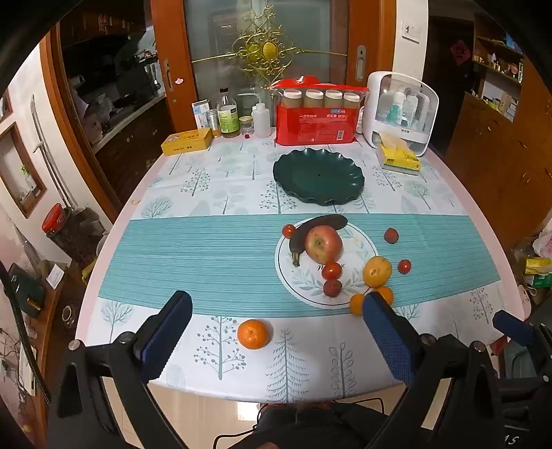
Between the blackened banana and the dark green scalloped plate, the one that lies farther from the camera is the dark green scalloped plate.
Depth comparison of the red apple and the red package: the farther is the red package.
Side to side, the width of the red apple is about 62 millimeters.
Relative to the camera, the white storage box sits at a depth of 586 millimeters.
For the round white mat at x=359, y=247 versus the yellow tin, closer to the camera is the round white mat.
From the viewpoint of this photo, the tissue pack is 547 millimeters away.
